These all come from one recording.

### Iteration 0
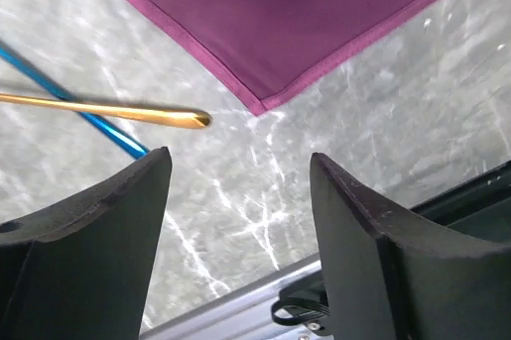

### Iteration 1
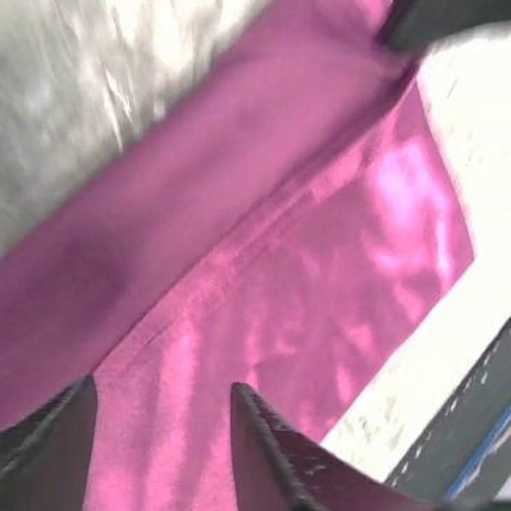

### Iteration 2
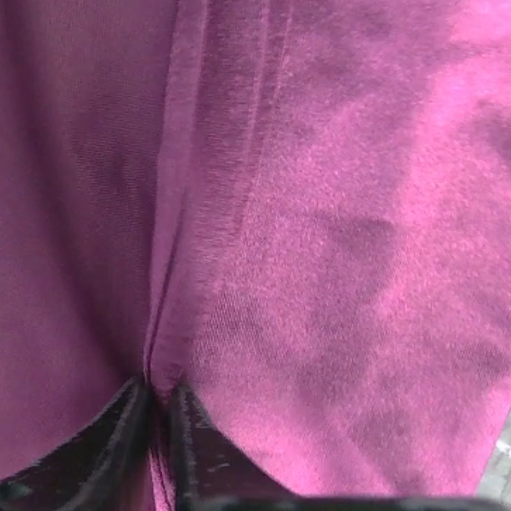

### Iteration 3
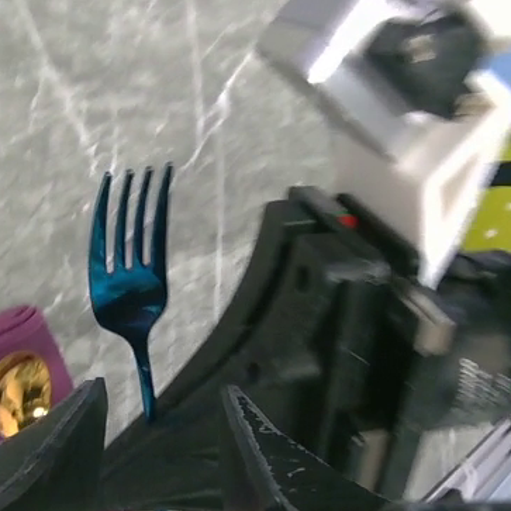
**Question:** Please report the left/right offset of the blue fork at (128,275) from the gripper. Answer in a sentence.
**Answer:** The left-right offset of the blue fork at (128,275) with respect to the end effector is 1.0 cm to the left.

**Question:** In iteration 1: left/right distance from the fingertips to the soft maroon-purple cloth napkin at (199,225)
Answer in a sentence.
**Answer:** I need to move sideways to line up with the soft maroon-purple cloth napkin at (199,225), and the move is 1.1 cm to the right.

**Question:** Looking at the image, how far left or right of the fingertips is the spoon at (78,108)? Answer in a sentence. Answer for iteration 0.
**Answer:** To line the gripper up with the spoon at (78,108), it needs to move 9.7 cm to the left.

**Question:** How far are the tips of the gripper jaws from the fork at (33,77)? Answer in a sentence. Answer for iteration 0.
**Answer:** The fork at (33,77) sits 14.2 cm from the gripper's fingertips.

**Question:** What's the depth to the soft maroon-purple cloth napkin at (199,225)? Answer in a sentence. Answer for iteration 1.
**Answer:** The z-distance from the camera to the soft maroon-purple cloth napkin at (199,225) is 21.0 cm.

